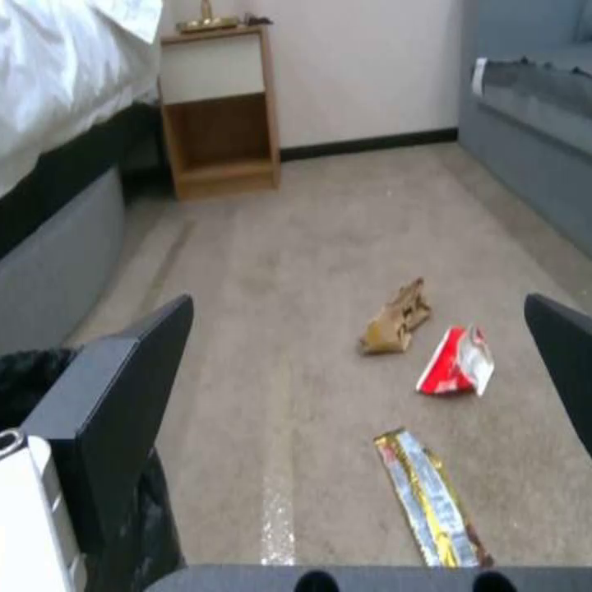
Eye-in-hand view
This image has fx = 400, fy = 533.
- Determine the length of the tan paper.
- Around 16.1 centimetres
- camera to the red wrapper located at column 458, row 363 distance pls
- Around 66.6 centimetres
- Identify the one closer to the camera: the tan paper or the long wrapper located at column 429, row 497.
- The long wrapper
